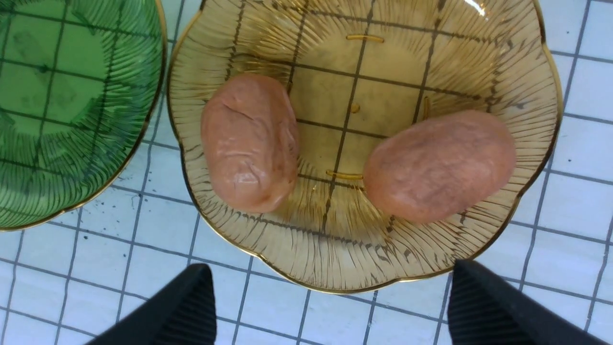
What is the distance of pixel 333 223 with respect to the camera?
0.326m

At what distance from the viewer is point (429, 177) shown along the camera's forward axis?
25.8 cm

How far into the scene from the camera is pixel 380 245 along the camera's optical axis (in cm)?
31.2

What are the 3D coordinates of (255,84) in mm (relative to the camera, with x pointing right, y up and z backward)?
(-39, 62, -282)

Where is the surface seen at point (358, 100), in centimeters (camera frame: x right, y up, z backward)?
(3.2, 6.0, -32.4)

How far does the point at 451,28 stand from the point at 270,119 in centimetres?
15.0

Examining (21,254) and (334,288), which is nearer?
(334,288)

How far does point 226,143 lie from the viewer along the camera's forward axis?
0.269 meters

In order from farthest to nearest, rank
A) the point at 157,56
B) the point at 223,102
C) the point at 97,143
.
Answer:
the point at 97,143 → the point at 157,56 → the point at 223,102

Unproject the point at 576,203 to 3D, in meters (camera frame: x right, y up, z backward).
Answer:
(0.183, -0.016, -0.306)

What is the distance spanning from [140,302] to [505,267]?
280 millimetres

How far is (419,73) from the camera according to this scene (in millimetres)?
317

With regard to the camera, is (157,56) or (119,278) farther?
(119,278)

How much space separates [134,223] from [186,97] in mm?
113

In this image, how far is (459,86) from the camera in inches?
12.34

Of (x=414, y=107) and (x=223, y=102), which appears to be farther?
(x=414, y=107)

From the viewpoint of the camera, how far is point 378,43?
1.055ft

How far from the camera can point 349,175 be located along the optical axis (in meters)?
0.324

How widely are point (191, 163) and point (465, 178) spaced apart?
183 millimetres

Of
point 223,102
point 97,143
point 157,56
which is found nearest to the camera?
point 223,102

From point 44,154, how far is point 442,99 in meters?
0.310

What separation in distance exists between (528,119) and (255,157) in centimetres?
17.8

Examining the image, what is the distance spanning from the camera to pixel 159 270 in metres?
0.346
